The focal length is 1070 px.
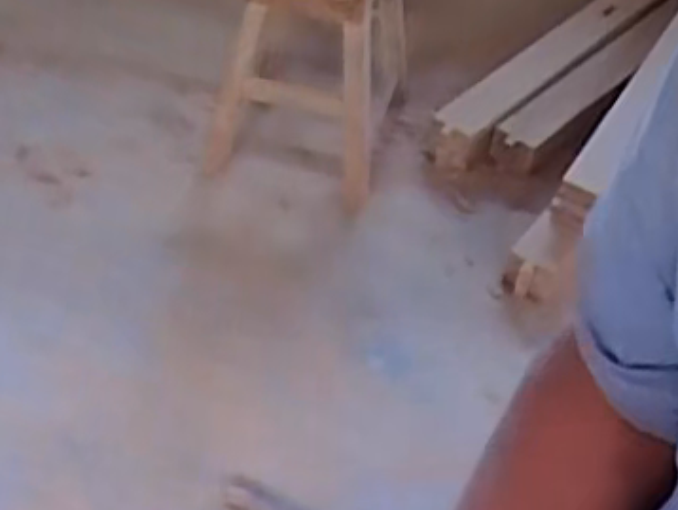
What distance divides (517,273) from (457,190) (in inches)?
8.59

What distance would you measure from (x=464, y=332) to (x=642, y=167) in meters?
1.517

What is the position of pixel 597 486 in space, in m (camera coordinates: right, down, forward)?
(0.106, 0.094, 0.444)

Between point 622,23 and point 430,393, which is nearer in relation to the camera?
point 430,393

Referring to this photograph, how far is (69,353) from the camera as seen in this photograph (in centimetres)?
172.6

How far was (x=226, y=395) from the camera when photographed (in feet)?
5.760

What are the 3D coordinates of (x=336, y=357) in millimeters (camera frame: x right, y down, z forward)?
(-5, 168, 1770)

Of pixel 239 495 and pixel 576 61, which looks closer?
pixel 239 495

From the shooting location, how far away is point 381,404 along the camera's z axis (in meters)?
1.807

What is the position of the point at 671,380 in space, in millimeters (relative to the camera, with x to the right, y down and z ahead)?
(106, 40, 346)

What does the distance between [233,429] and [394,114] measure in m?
0.623

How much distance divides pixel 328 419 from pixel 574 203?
1.757 feet

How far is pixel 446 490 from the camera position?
4.978 feet

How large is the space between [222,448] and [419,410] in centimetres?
33.8

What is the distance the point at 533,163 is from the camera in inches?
74.41

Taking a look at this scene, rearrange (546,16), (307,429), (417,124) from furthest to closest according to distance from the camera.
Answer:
(546,16), (417,124), (307,429)

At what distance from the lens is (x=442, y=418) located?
183.2cm

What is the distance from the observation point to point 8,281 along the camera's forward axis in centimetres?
177.0

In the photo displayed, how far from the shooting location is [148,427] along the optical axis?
172.7 cm

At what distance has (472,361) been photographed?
1.813 metres

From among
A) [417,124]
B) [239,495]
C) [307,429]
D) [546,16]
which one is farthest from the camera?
[546,16]

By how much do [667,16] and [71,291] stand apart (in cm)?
122.7

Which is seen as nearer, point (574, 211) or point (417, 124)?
point (574, 211)
